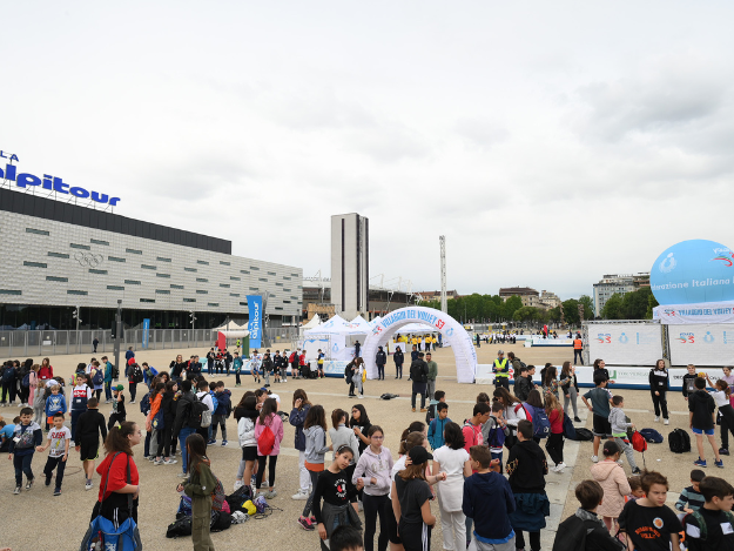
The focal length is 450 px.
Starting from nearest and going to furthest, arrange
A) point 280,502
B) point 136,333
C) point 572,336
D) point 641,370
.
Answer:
1. point 280,502
2. point 641,370
3. point 136,333
4. point 572,336

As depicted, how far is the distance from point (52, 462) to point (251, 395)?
3627 millimetres

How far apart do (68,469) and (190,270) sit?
70.6 metres

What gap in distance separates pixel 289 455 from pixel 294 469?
38.9 inches

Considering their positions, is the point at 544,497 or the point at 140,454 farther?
the point at 140,454

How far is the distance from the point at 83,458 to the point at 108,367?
9.98 metres

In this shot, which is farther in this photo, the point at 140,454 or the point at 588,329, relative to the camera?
the point at 588,329

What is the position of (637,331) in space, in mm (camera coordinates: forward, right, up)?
(22038, 13055, -2746)

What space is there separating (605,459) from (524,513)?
1163 millimetres

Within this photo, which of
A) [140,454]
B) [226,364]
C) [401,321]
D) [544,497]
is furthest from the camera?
[226,364]

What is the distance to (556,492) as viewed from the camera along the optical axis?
7.24 m

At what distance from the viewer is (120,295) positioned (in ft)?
211

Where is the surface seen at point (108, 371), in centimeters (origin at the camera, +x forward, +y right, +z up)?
(1641, -946, -354)

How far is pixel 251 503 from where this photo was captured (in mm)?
6657

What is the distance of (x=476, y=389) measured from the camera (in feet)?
61.7

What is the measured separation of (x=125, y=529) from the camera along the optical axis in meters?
4.39

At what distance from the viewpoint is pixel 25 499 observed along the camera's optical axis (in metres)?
7.32

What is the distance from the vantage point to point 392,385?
20.7 meters

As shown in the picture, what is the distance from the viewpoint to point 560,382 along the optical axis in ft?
36.0

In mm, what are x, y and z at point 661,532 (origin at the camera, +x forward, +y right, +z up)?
(3885, 2515, -2199)

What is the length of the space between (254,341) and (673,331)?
77.9 feet

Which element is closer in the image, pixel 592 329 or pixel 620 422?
pixel 620 422

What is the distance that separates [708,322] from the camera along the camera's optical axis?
21.4 meters
